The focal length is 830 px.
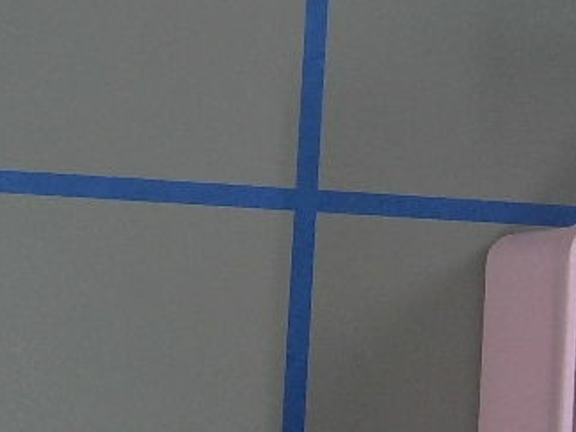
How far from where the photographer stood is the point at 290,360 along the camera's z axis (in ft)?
1.197

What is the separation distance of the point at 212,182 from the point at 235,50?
59 mm

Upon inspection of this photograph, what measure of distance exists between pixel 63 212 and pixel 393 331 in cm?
15.3

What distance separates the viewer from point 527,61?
0.377m

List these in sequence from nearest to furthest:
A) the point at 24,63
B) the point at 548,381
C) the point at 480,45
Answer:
the point at 548,381
the point at 24,63
the point at 480,45

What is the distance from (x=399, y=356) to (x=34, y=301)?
16.0 centimetres

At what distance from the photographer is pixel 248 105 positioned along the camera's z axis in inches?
14.23

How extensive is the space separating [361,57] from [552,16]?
8.9 cm

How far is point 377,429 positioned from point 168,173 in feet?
0.473

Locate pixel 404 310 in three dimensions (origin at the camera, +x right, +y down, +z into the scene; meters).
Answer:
(0.051, 0.041, 0.371)

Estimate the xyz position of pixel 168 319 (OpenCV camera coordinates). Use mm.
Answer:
(-52, 45, 358)

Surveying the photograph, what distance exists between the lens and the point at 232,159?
361 millimetres

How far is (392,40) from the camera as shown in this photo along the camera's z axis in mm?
369

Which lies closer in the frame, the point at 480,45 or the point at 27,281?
the point at 27,281

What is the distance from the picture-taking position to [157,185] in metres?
0.357

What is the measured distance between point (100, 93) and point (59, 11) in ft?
0.131

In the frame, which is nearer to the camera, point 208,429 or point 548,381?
point 548,381

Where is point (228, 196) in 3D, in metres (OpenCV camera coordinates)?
(-0.026, -0.009, 0.361)

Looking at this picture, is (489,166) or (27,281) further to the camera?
(489,166)

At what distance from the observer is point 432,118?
37.2 cm

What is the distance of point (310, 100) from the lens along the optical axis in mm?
365

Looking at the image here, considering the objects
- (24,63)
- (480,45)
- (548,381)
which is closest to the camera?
(548,381)

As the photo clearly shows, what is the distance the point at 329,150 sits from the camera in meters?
0.366
